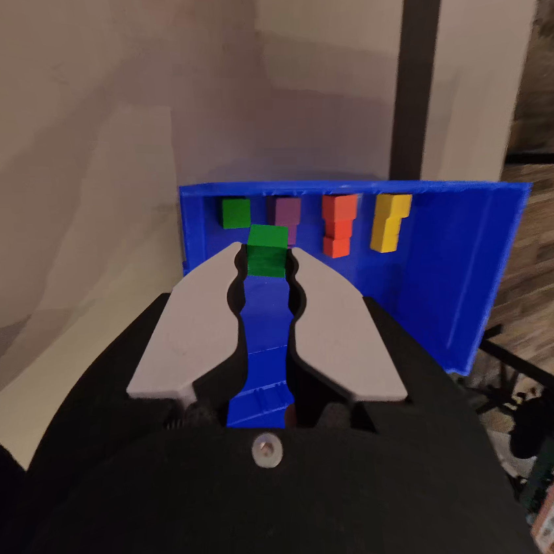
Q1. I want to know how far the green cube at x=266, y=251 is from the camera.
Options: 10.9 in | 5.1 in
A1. 5.1 in

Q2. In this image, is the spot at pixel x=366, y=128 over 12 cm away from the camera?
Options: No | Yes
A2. Yes

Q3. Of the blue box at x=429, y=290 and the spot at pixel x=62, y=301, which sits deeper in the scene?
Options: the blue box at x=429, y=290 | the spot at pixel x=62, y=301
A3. the blue box at x=429, y=290

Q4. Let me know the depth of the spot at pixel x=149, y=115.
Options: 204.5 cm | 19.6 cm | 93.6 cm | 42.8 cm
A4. 19.6 cm

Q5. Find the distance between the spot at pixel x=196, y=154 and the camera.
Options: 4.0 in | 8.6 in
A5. 8.6 in

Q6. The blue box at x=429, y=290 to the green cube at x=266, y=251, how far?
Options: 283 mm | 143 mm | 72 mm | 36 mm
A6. 283 mm

